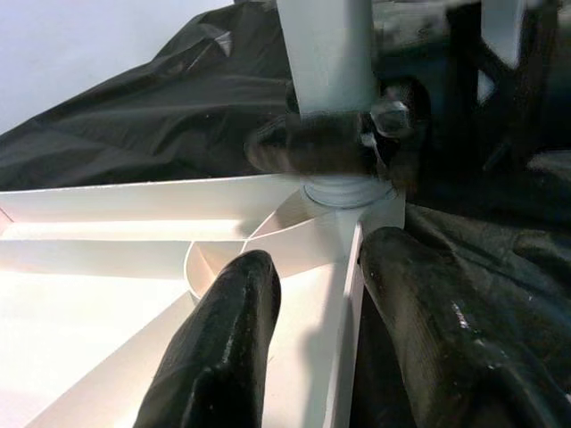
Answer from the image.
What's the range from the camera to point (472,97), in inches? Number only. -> 4.3
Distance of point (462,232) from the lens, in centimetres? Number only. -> 18.0
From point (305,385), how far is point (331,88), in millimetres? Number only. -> 111
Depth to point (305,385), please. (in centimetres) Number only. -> 13.1
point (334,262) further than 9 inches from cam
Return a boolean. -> False
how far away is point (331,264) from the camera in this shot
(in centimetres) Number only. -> 17.1
